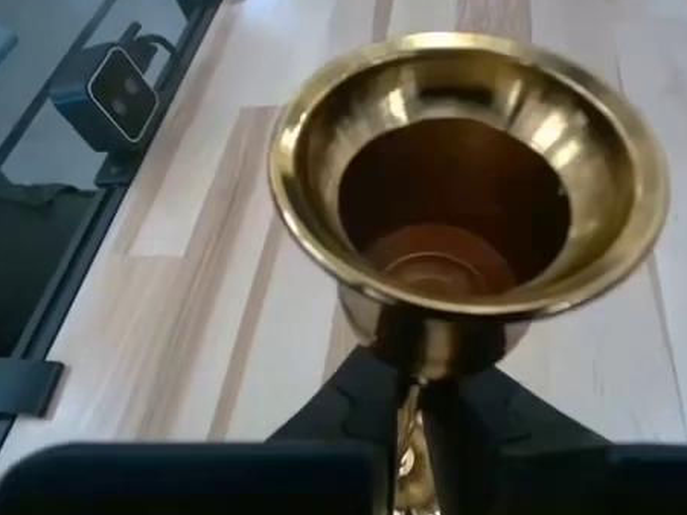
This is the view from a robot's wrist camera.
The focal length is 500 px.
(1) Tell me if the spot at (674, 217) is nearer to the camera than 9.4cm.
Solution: no
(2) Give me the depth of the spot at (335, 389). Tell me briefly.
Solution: The depth of the spot at (335, 389) is 7.3cm.
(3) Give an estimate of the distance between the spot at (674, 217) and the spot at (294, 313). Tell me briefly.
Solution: The spot at (674, 217) and the spot at (294, 313) are 16.7cm apart.
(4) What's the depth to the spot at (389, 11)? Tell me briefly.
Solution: Measured from the camera, the spot at (389, 11) is 32.6cm away.
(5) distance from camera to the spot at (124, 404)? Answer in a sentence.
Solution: Looking through the camera, the spot at (124, 404) is about 21.4cm away.
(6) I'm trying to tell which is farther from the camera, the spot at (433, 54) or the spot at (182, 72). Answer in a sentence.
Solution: Out of the spot at (433, 54) and the spot at (182, 72), the one further from the camera is the spot at (182, 72).
